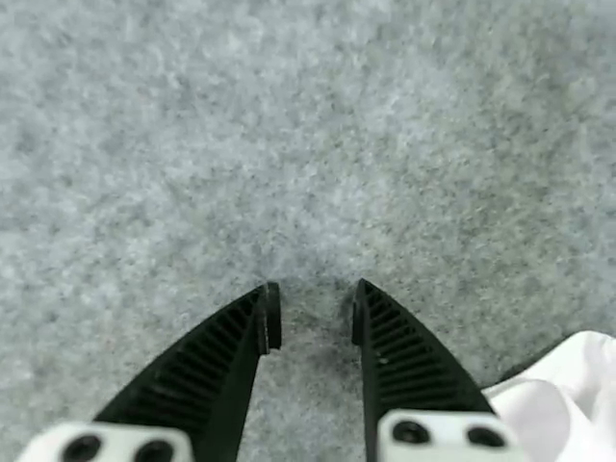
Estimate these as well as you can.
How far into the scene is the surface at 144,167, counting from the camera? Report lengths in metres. 0.110m
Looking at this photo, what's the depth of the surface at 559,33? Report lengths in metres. 0.109m
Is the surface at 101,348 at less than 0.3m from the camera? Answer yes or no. yes
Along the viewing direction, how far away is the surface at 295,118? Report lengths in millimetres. 109mm
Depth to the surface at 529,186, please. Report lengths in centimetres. 12.1cm
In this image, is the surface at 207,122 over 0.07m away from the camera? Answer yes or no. yes
